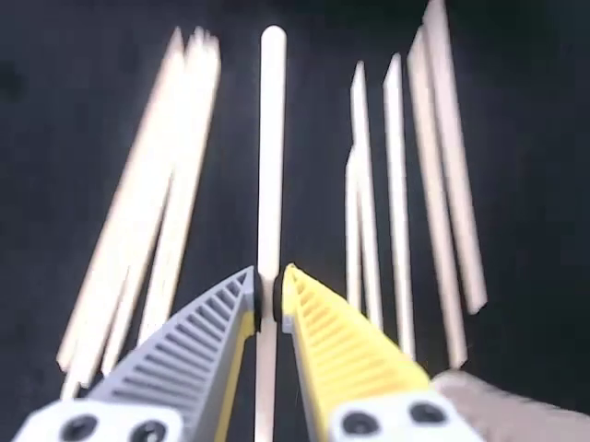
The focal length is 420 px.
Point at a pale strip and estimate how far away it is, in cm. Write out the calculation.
Location: (430, 168)
Edge pixels: (413, 42), (458, 366)
Size in pixels = sqrt((458 - 413)^2 + (366 - 42)^2) = 327 px
True size: about 20.2 cm
Depth = focal length * true size / size in pixels = 420 * 20.2 / 327 = 25.9 cm
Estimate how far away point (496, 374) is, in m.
0.242
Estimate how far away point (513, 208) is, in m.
0.262
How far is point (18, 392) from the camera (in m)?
0.219
